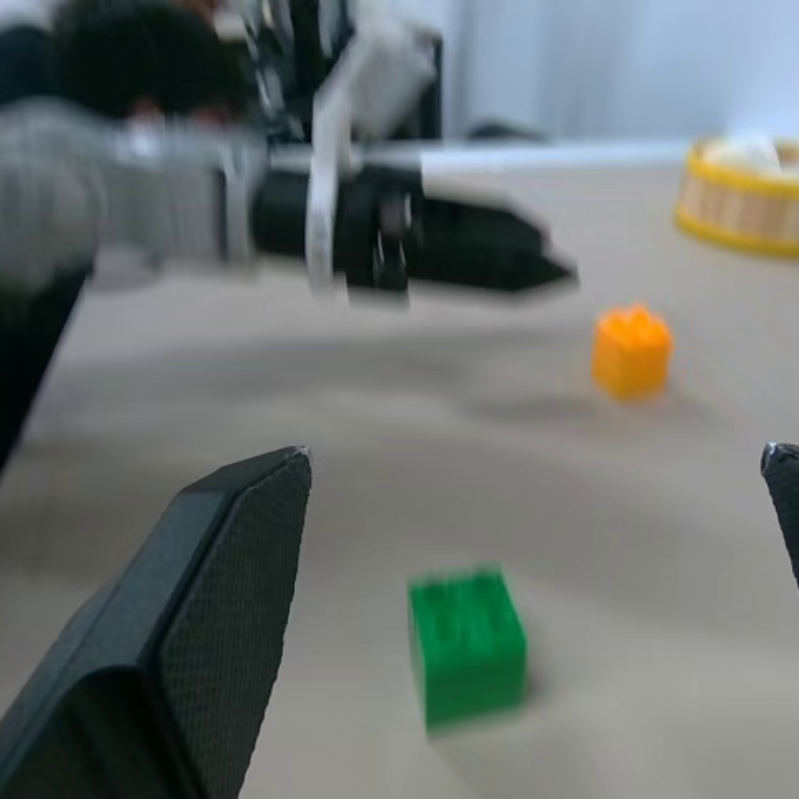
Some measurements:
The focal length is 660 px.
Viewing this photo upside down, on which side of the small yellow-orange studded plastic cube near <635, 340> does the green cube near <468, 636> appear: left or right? Right
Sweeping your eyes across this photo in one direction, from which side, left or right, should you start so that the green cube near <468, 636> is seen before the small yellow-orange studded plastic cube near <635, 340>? Left
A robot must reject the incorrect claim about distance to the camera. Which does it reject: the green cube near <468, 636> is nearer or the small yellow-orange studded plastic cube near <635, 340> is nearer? The small yellow-orange studded plastic cube is nearer
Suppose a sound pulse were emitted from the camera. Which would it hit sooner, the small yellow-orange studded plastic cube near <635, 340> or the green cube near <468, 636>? The green cube
